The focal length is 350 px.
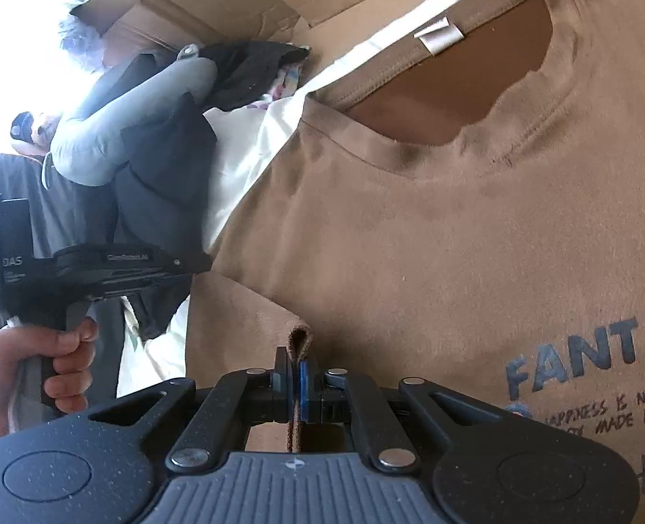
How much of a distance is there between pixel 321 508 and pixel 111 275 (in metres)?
0.204

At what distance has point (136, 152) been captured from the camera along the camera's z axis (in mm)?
318

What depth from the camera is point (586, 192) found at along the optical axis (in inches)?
4.04

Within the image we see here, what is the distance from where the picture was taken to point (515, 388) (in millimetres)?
106

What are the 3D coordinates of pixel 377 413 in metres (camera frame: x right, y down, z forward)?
(0.013, 0.033, 0.072)

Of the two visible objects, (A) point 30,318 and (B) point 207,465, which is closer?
(B) point 207,465

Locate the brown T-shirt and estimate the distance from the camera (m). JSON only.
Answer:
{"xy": [466, 235], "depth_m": 0.141}

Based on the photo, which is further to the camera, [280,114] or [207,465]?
[280,114]

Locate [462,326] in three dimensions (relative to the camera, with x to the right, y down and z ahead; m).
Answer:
(0.056, 0.025, 0.130)

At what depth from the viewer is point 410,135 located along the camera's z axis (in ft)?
0.589

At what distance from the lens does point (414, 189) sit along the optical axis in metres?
0.169

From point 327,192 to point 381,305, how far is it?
0.278 ft

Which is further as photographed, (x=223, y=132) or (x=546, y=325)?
(x=223, y=132)

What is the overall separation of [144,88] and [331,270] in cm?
34.2

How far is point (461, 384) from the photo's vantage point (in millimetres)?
123

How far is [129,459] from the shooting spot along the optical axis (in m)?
0.048

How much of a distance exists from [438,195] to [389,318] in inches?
2.42

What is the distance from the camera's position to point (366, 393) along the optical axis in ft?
0.275
